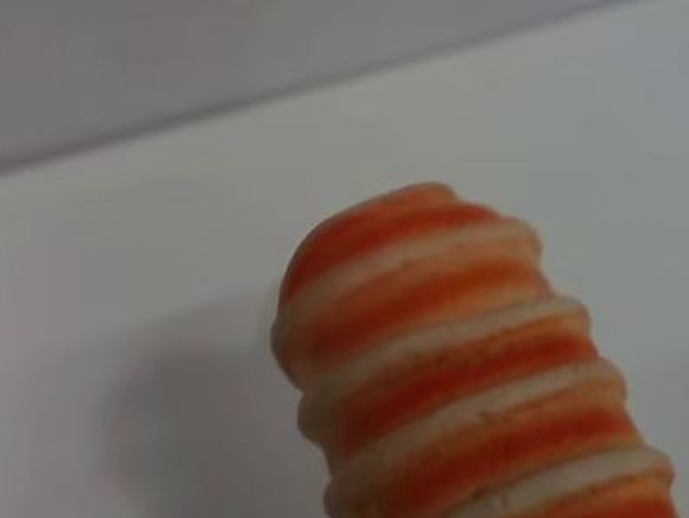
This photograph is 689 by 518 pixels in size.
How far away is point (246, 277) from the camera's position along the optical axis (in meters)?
0.305

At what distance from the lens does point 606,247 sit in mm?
309

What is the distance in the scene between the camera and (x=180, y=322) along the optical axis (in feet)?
0.980

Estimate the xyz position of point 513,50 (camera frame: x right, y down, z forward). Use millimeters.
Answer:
(56, -69, 344)

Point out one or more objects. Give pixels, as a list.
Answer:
- long bread [482,411]

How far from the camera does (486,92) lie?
33.7cm

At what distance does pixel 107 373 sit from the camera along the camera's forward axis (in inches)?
11.47

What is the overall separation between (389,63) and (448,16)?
24 mm

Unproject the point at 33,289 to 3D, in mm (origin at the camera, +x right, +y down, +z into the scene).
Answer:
(-89, 9, 304)

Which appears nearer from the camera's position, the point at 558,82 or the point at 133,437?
the point at 133,437

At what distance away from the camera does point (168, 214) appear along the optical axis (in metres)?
0.315

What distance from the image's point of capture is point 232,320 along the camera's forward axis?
0.299 metres

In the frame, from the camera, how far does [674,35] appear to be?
347mm

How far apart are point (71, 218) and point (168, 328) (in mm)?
48

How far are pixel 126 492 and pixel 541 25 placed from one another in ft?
0.653
